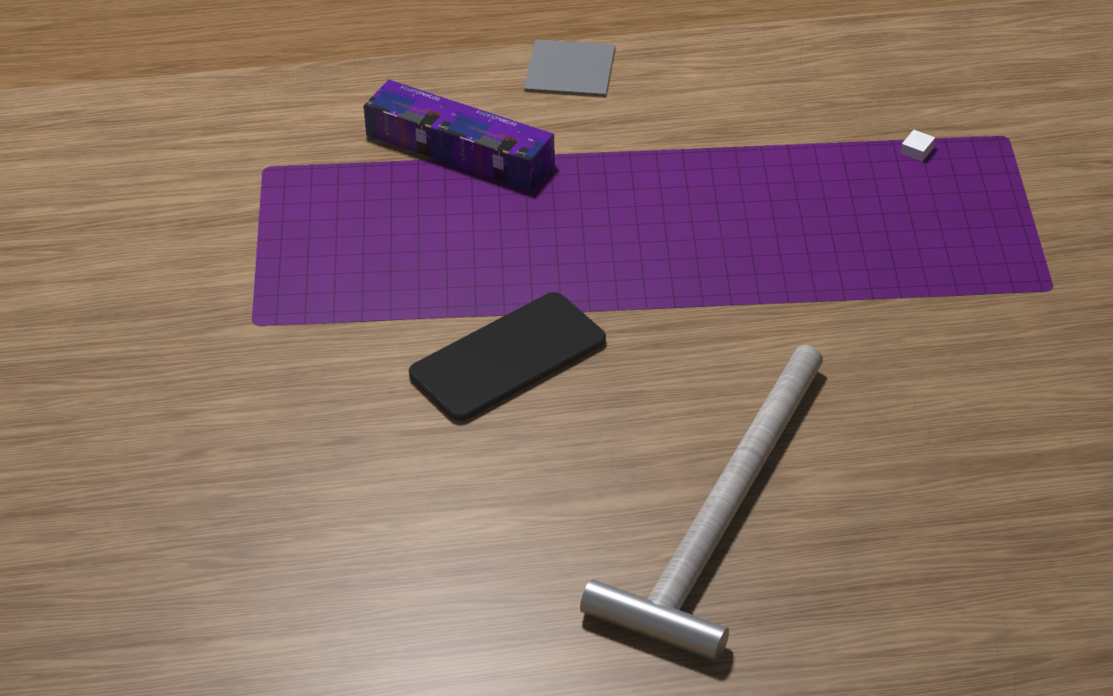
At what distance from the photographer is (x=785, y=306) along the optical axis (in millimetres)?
2001

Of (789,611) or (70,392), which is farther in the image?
(70,392)

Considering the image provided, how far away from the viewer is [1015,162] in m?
2.135

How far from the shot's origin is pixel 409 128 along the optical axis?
7.027 feet

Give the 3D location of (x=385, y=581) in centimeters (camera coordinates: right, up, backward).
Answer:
(-13.1, -17.9, -178.5)

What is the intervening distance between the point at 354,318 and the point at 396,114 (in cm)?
24.0

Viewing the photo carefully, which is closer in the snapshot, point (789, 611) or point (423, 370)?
point (789, 611)

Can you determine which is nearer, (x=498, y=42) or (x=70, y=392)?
(x=70, y=392)

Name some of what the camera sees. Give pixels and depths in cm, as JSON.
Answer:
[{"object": "hammer", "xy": [707, 530], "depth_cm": 178.5}, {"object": "tile", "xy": [569, 68], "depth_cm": 224.2}]

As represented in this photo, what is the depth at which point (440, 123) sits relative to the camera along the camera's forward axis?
2131 mm

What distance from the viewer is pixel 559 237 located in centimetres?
207.0

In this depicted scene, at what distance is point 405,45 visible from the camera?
359.8cm

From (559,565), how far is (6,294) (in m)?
0.577

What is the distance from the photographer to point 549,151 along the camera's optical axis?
2124mm

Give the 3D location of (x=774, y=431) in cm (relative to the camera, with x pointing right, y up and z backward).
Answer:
(17.4, -6.6, -186.4)

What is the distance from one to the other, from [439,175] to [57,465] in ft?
1.526

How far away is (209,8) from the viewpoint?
12.067 feet

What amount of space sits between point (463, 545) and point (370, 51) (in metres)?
1.892
